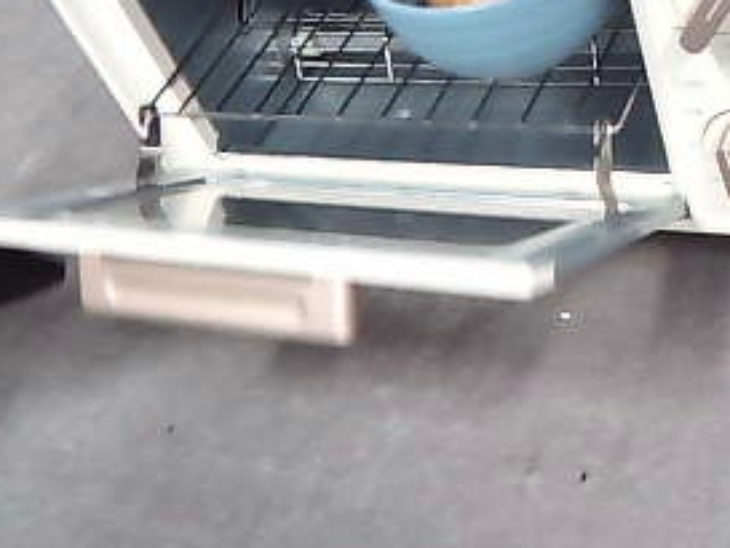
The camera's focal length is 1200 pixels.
Measured from the camera, the spot at (105, 57) is twenty-four inches away.
Relative to the camera, the spot at (282, 46) sits at a depth of twenty-six inches.
Between the spot at (351, 530) and the spot at (33, 431), the distance is eight inches.
Looking through the camera, the spot at (351, 530) is about twenty inches away.
In the depth comparison of the spot at (525, 346) and the spot at (33, 431), the closer one is the spot at (525, 346).
Measured from the camera, the spot at (1, 287) is twenty-three inches away.
The spot at (290, 463) lies at roughly twenty-two inches from the camera.
